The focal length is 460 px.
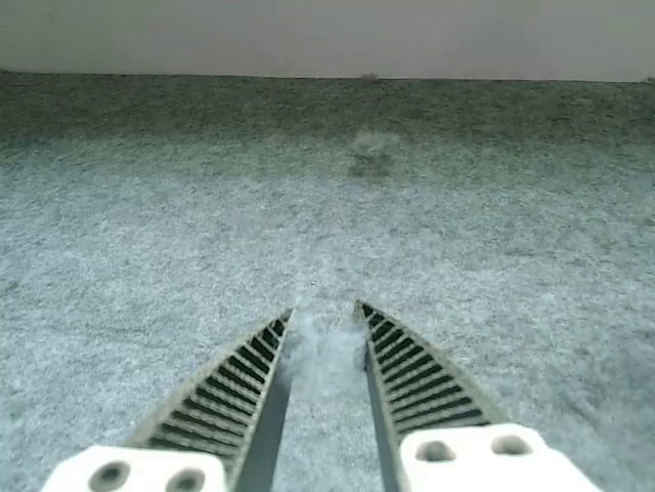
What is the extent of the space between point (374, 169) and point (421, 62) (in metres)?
0.150

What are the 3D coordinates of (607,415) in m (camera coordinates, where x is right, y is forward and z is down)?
(0.121, 0.201, 0.074)

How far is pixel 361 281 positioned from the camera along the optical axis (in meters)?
0.259

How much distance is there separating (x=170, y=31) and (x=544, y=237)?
371 mm

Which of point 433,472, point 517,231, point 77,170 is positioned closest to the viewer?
point 433,472

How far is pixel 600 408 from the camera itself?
0.666 feet

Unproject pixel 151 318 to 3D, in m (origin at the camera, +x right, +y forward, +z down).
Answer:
(-0.094, 0.247, 0.039)

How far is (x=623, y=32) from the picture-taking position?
1.242 feet

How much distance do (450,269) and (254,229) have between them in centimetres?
12.3

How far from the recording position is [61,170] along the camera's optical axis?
34.9 centimetres

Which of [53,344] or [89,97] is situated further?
[89,97]

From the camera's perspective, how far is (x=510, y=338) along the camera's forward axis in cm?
23.0

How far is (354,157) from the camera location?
1.131 ft

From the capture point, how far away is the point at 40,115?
41.1 centimetres

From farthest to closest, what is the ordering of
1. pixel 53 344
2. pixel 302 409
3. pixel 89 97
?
pixel 89 97 > pixel 53 344 > pixel 302 409

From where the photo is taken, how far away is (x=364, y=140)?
360mm

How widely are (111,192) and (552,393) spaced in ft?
0.981

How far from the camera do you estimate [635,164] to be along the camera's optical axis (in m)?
0.323

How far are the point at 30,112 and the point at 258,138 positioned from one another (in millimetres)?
220

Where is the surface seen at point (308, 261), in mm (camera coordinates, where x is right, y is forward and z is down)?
(-11, 271, 10)

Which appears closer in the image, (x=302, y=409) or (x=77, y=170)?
(x=302, y=409)

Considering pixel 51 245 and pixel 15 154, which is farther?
pixel 15 154

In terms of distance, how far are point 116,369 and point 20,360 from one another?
51 mm
